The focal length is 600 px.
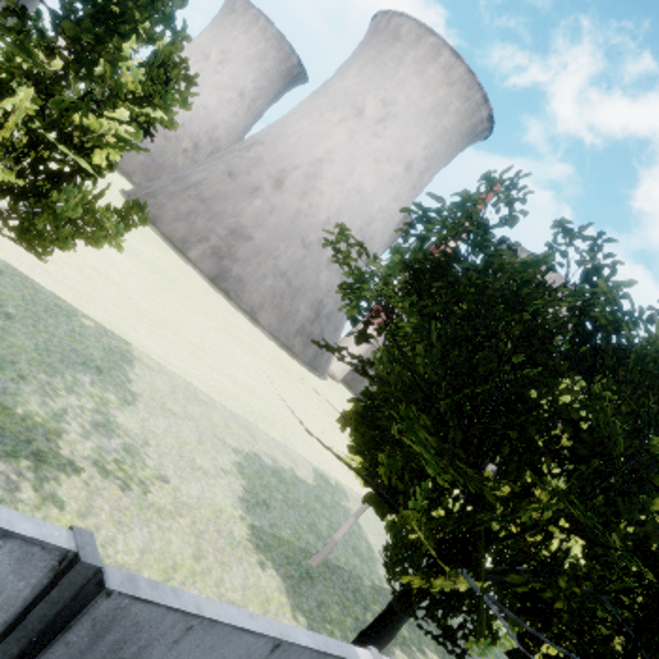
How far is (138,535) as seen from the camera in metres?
12.4

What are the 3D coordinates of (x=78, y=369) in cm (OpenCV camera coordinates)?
(-673, 100, 1697)

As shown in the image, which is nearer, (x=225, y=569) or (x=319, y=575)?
(x=225, y=569)

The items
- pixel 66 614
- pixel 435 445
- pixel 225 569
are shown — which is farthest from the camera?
pixel 225 569

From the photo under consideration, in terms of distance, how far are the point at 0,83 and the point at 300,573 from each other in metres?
15.5

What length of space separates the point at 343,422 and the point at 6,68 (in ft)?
27.5

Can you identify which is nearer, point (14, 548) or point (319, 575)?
point (14, 548)

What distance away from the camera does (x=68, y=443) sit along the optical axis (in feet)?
43.3

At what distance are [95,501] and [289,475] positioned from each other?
45.8 feet

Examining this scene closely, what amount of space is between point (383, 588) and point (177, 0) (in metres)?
20.8

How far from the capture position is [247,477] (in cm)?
2094

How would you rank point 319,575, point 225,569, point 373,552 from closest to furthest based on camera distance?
point 225,569 → point 319,575 → point 373,552

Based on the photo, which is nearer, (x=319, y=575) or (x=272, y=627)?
(x=272, y=627)

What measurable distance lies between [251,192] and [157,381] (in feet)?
183

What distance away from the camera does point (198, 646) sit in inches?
146

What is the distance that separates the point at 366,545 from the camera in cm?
2604

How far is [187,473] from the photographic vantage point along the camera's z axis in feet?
55.8

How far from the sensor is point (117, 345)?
21.8 metres

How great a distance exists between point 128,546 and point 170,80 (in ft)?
28.5

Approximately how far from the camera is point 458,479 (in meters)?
8.06

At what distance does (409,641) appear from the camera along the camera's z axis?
65.8 ft

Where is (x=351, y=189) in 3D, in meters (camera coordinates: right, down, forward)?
(3.06, -18.57, 77.28)

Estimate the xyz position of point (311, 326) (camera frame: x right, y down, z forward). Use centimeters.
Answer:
(-198, -69, 7706)
